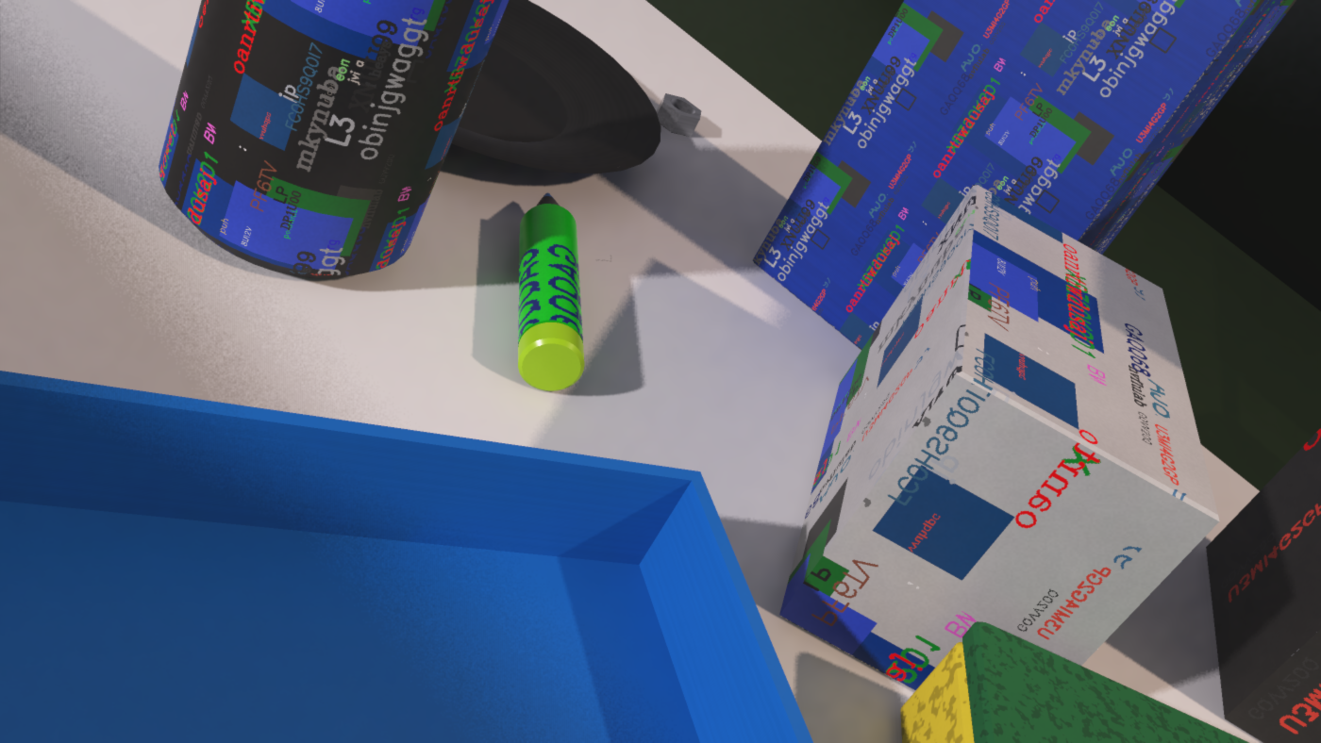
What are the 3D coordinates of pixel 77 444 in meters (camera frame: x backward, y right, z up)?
(-0.218, -0.101, -0.013)

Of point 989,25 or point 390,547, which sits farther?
point 989,25

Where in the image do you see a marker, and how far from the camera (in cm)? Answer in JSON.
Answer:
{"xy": [549, 298], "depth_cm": 32.8}

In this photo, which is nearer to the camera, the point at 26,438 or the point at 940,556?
the point at 26,438

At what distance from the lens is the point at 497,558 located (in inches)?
10.43

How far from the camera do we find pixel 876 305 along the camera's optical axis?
1.354 ft

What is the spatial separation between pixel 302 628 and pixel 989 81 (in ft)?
0.839

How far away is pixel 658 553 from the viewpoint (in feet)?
0.907

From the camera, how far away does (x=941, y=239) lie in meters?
0.356

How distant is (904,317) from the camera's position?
0.347m

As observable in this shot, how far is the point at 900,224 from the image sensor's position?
0.401 metres

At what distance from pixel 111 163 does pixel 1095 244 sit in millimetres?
290

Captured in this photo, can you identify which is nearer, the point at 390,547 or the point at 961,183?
the point at 390,547

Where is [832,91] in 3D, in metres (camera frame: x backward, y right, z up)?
(-3.145, 0.430, 0.699)

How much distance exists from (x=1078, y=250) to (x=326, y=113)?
0.203 metres

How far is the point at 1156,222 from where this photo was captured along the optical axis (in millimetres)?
3527

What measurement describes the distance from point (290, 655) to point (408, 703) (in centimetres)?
2.3

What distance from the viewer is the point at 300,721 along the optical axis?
0.702 ft
